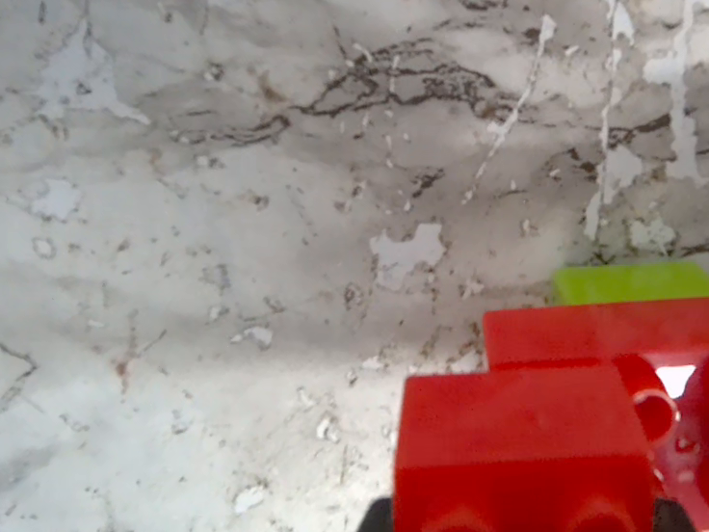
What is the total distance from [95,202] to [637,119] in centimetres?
10.8

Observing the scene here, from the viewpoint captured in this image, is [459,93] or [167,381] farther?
[167,381]

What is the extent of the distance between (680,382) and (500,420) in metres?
0.037

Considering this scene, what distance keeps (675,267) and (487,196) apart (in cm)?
4.1

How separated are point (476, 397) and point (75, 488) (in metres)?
0.099

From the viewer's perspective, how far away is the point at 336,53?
0.127m

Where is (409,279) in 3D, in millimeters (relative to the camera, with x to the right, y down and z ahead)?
(13, 2, 137)

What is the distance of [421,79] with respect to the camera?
0.416 feet

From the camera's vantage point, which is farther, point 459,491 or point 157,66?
point 157,66

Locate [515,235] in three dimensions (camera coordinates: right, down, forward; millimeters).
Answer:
(34, -6, 133)

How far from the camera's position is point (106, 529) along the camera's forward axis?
15.7cm

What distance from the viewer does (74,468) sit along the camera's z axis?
154 millimetres

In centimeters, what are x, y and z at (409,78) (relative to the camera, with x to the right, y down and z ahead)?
(1.1, -3.5, 12.7)

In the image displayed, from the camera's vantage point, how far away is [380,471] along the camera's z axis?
148mm

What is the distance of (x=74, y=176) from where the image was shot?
139 mm

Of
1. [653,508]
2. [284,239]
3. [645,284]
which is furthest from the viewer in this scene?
[284,239]

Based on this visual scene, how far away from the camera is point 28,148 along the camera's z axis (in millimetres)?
139

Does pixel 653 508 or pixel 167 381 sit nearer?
pixel 653 508

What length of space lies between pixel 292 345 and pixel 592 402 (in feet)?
0.242

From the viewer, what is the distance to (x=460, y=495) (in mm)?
78

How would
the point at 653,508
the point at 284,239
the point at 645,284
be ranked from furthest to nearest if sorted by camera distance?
the point at 284,239 → the point at 645,284 → the point at 653,508

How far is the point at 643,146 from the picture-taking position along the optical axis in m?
0.125

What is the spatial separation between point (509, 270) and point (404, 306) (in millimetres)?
23
